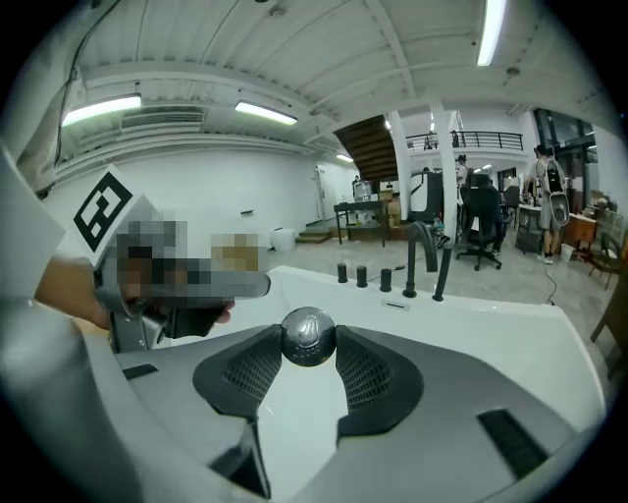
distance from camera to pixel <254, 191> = 3.13 metres
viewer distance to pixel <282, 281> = 0.91 metres
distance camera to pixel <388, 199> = 3.13 metres
